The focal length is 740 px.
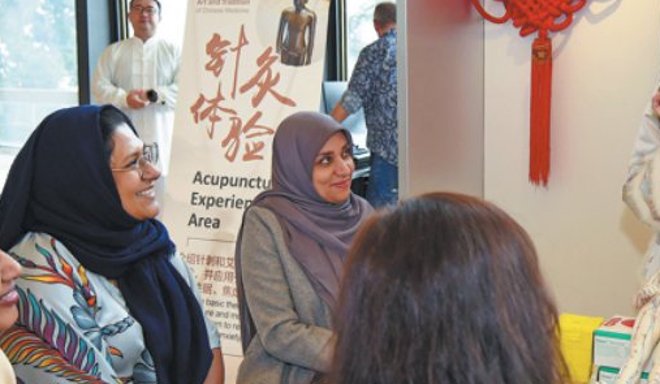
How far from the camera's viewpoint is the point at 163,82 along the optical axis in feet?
15.4

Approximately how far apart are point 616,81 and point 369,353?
2.14 meters

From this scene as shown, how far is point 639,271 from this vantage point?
6.29 ft

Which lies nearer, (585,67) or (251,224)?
(251,224)

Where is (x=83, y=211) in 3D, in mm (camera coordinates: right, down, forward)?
(-524, 42, 1613)

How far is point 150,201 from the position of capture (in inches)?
68.0

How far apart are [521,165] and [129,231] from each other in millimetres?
1614

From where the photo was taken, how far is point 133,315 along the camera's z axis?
66.1 inches

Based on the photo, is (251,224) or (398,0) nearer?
(251,224)

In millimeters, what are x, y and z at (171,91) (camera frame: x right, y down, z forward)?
(-943, -595, 4503)

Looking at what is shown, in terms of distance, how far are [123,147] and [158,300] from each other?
13.9 inches

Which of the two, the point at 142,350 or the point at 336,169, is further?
the point at 336,169

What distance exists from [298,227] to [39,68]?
4500 mm

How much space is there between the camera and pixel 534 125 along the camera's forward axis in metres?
2.70

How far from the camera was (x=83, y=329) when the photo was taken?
1525 millimetres

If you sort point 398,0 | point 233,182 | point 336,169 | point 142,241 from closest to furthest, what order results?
point 142,241
point 336,169
point 398,0
point 233,182

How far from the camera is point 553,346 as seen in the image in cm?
81

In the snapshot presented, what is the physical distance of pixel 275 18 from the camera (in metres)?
3.36

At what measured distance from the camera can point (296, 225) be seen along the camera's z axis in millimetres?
1981

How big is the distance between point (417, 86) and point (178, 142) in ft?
4.54

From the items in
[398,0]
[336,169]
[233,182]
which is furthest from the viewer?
[233,182]

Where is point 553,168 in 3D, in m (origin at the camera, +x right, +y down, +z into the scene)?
(0.83, -0.09, 2.73)

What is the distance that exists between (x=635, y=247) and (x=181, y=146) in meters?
2.05
